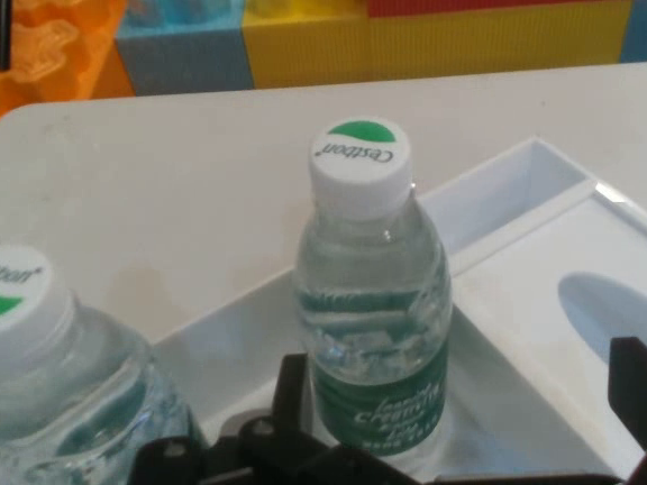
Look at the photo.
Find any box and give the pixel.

x=503, y=197

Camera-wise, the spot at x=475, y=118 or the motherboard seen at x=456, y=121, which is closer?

I can't find the motherboard in this picture.

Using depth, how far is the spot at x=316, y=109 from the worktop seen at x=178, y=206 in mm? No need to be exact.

136 mm or so.

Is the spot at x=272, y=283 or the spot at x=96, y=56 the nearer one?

The spot at x=272, y=283 is closest.

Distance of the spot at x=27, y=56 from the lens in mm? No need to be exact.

732 mm.

